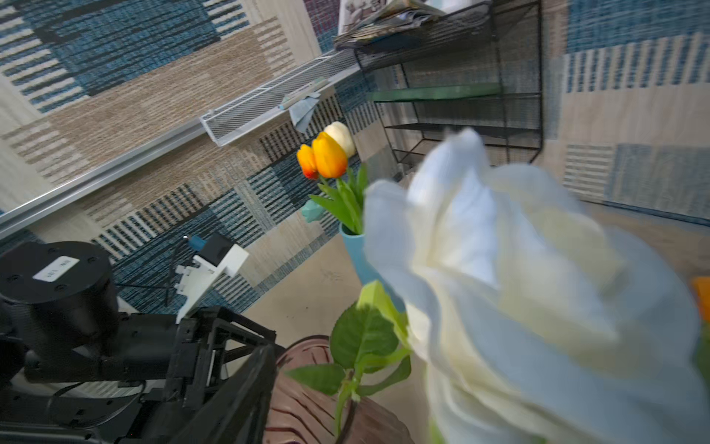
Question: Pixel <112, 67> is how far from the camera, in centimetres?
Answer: 44.8 centimetres

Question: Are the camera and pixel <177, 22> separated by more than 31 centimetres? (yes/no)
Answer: yes

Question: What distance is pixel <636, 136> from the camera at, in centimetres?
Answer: 40.8 centimetres

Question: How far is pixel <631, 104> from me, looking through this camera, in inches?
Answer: 15.5 inches

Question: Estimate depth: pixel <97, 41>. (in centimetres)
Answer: 42.9 centimetres

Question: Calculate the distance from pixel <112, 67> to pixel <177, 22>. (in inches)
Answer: 5.5 inches

